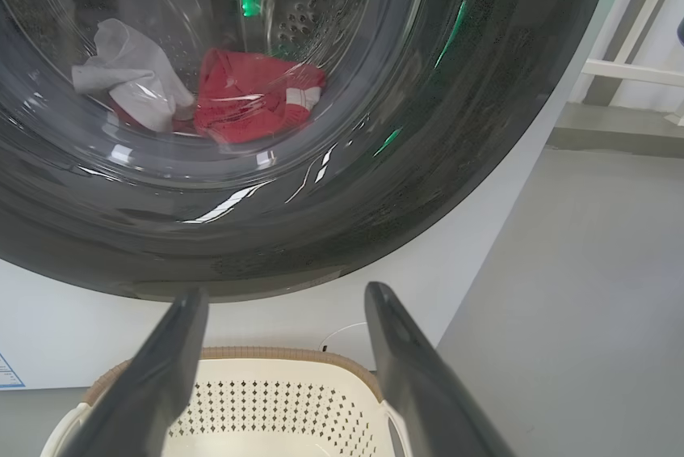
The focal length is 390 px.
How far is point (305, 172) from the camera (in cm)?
31.1
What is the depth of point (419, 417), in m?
0.069
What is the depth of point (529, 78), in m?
0.245
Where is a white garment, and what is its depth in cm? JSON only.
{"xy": [128, 70], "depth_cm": 35.3}
